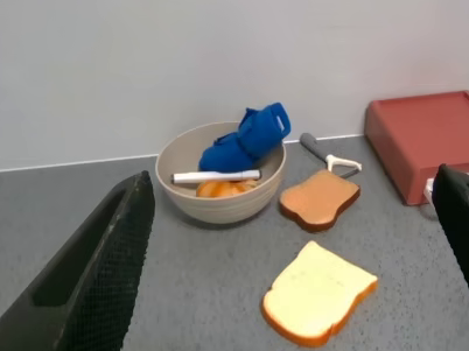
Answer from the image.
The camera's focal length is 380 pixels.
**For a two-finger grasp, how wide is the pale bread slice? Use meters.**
0.10 m

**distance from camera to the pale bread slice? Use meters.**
0.39 m

